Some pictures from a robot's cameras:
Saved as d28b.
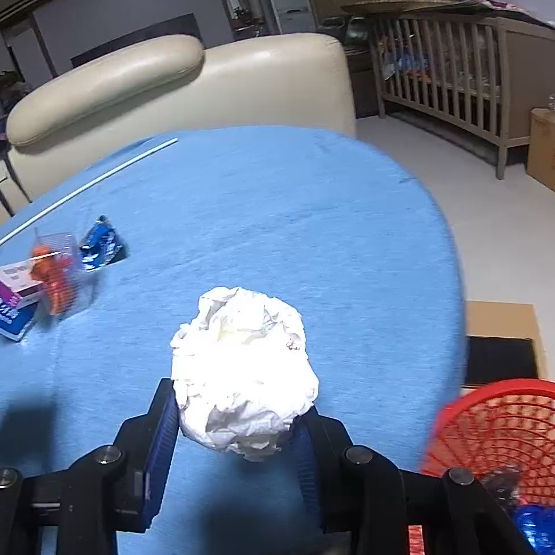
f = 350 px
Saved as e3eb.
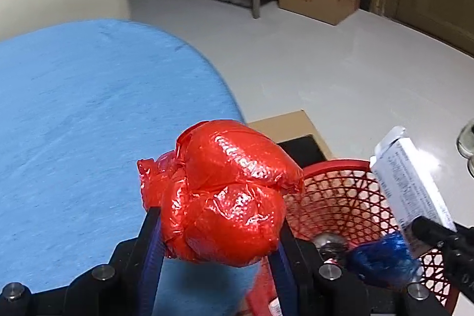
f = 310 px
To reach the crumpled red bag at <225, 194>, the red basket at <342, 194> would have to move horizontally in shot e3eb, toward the left.
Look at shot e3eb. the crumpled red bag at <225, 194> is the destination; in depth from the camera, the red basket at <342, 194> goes closer
